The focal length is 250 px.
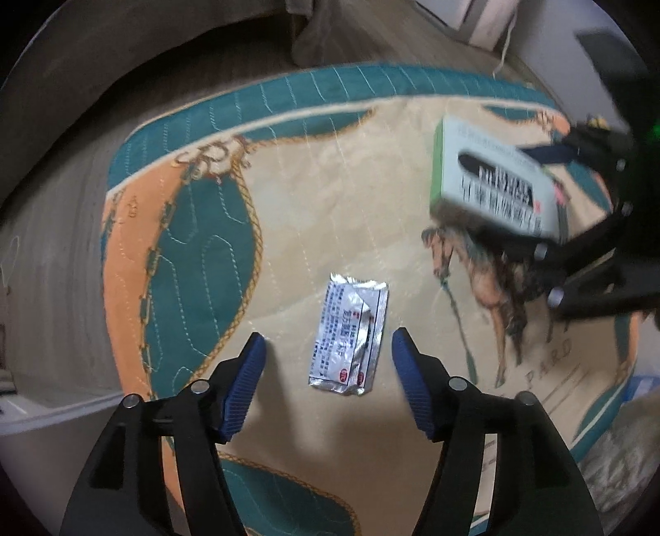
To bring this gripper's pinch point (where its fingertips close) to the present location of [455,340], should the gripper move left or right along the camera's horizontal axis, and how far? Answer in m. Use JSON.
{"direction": "right", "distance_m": 0.070}

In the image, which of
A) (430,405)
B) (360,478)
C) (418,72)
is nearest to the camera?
(430,405)

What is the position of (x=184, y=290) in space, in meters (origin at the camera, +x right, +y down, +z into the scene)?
(-0.080, 0.010, 0.123)

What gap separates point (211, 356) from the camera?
0.389 ft

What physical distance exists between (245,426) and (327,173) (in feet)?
0.486

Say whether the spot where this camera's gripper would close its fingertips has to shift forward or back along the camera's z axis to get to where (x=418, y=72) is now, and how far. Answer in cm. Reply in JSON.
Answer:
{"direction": "forward", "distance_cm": 2.6}

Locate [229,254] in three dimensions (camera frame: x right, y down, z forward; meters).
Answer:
(-0.054, -0.010, 0.129)

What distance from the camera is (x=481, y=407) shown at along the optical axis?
6.1 centimetres

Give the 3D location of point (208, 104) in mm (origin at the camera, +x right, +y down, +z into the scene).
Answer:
(-90, -124, 141)

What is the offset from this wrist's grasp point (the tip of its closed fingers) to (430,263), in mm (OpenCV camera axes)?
(56, -40, 4)

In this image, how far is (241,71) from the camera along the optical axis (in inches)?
17.72

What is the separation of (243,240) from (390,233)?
80 mm

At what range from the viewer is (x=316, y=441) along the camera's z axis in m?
0.113

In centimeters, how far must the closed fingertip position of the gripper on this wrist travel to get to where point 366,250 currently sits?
5.0

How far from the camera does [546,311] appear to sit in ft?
0.438

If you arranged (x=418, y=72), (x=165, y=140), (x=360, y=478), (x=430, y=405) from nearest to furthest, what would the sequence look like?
(x=430, y=405), (x=360, y=478), (x=165, y=140), (x=418, y=72)

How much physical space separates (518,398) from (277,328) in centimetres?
11.1

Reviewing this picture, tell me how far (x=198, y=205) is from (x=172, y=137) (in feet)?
0.217

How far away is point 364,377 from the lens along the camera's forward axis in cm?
12.0

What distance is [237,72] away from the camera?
0.450m

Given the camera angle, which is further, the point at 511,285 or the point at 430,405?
the point at 511,285

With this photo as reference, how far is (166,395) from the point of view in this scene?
111mm

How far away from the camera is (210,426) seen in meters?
0.059

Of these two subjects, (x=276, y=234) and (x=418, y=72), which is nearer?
(x=276, y=234)

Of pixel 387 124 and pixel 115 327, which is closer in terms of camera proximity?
pixel 115 327

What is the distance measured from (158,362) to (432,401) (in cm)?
13.8

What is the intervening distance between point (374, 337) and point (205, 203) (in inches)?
4.69
